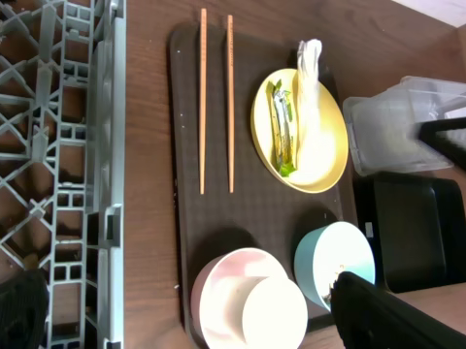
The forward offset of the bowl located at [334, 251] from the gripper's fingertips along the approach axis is 269 mm.
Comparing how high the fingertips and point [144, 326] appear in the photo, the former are higher.
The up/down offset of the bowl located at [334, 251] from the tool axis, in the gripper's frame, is 210 mm down.
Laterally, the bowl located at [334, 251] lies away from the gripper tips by 196 mm to the right.
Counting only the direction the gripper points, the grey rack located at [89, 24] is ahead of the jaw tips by 300 mm.
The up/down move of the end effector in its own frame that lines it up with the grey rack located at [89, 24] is 69 mm up.
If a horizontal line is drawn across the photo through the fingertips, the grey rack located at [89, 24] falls above it.
